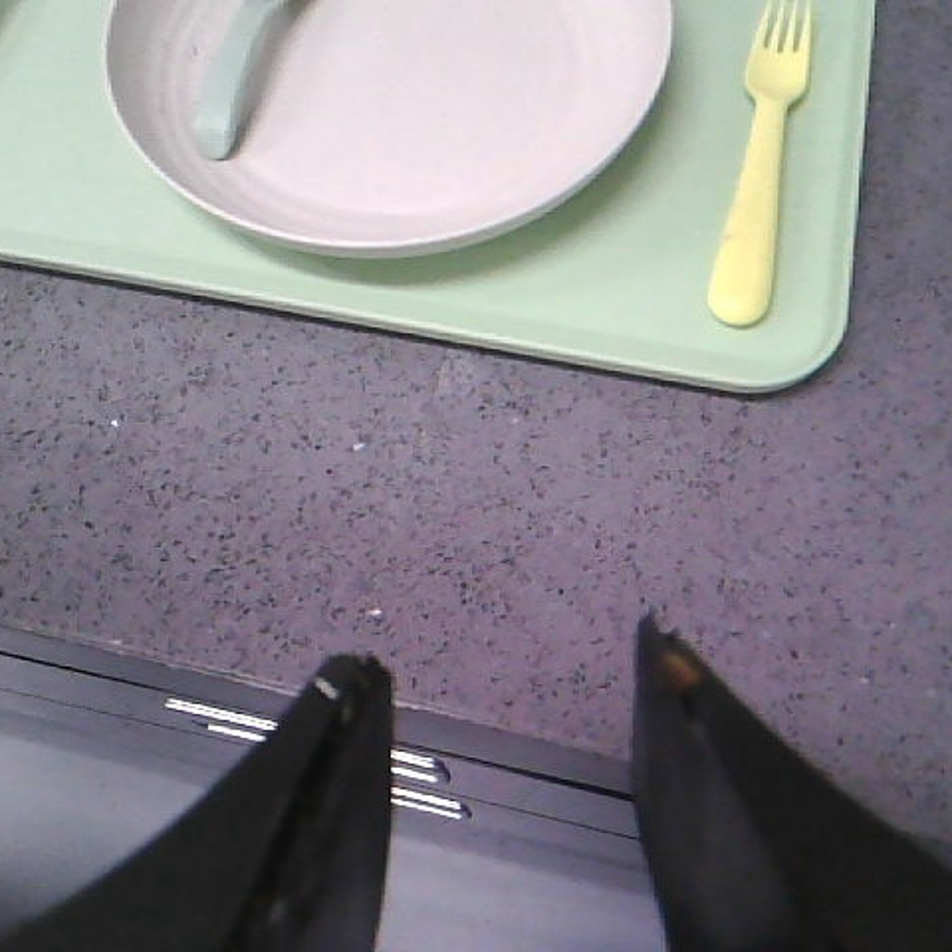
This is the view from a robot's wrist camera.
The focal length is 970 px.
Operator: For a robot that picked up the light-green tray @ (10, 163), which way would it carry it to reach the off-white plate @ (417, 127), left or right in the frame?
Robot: right
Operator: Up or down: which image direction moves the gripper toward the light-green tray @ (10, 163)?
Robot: up
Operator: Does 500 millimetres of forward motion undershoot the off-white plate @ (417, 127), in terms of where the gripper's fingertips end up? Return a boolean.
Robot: False
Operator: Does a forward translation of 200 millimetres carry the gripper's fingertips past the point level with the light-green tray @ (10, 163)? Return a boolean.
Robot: False
